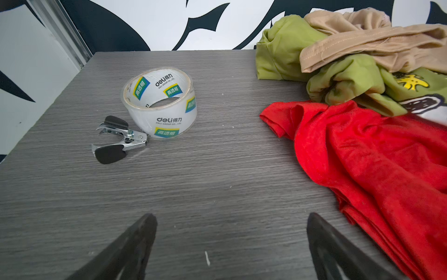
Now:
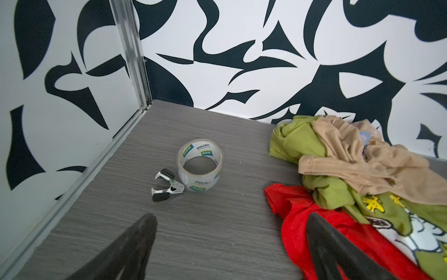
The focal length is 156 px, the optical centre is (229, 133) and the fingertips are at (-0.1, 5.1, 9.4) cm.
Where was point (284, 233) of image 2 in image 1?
[299, 154]
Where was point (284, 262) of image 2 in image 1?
[307, 188]
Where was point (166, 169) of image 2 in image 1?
[111, 117]
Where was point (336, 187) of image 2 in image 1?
[363, 62]
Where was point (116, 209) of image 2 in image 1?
[45, 188]
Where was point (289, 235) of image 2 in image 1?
[306, 154]
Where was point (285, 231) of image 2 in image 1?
[299, 150]
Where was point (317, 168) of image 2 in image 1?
[329, 52]
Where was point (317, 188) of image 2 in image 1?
[334, 76]
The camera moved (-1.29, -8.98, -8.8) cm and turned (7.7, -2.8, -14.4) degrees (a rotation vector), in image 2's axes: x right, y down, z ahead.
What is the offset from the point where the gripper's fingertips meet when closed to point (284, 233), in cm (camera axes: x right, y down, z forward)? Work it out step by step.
Match in image 1: (299, 154)
Lens distortion: small, but non-square pixels can throw off triangulation
Estimated depth ≈ 25.5 cm
Right of the camera ≈ 9.0 cm
Down from the camera ≈ 15.3 cm
Offset = (right, down, depth) − fingertips = (9.0, 15.3, 25.5) − (-0.1, 5.1, 9.4) = (9.1, 10.2, 16.1) cm
Would closing now pinch that exact spot? no
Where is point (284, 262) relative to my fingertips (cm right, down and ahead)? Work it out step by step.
Match in image 1: (307, 188)
Lens distortion: small, but non-square pixels can throw off triangulation
Estimated depth ≈ 24.7 cm
Right of the camera ≈ 8.7 cm
Down from the camera ≈ 19.0 cm
Offset = (right, down, depth) − fingertips = (8.7, 19.0, 24.7) − (-0.1, 5.1, 9.4) = (8.8, 13.9, 15.3) cm
Would closing now pinch that exact spot? no
